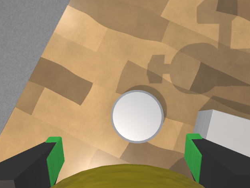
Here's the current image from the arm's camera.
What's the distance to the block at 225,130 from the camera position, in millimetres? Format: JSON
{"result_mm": 262}

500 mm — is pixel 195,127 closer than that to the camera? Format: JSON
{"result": true}

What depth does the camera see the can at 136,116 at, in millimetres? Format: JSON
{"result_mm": 302}

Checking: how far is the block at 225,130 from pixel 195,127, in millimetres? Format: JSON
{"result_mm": 65}

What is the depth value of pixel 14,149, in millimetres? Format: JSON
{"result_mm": 342}

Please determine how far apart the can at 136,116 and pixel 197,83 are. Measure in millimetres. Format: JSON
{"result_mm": 127}

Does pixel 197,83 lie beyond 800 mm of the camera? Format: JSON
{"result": false}

